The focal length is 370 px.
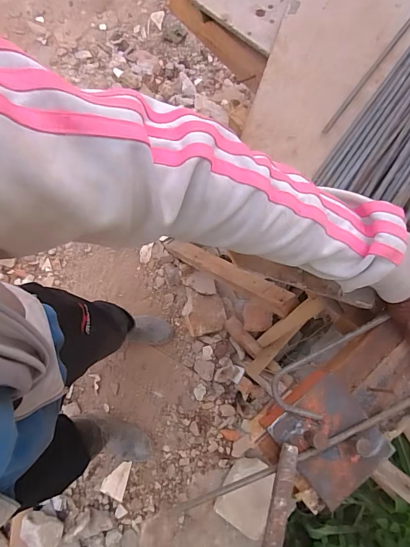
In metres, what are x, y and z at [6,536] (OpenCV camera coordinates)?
(-0.618, 0.818, 1.146)

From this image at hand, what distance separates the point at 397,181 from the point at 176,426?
1139mm

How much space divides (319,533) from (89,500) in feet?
2.656

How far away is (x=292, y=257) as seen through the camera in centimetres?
33.2

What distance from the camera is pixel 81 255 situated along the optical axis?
1477 mm

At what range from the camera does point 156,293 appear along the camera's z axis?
147.3cm

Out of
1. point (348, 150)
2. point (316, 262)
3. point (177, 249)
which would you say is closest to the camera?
point (316, 262)

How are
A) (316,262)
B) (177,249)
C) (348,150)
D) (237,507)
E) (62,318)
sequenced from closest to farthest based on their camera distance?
(316,262)
(348,150)
(62,318)
(237,507)
(177,249)

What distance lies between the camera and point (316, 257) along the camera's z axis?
33.1 cm

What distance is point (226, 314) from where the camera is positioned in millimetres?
1393

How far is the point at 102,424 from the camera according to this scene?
1172 millimetres

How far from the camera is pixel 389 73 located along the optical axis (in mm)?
504

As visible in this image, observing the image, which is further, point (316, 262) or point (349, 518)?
point (349, 518)

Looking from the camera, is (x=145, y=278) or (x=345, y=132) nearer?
(x=345, y=132)

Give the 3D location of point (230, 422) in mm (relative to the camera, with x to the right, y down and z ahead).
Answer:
(91, 526, 1295)

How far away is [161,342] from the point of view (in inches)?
55.27

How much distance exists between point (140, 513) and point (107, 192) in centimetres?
133.7

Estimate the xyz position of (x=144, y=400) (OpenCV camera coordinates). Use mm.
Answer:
(-220, 462, 1346)

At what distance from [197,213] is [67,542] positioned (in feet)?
4.502

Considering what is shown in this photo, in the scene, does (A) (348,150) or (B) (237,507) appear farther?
(B) (237,507)

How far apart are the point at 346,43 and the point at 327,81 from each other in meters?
0.067

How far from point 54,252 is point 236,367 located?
827 millimetres

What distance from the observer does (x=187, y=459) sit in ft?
4.215
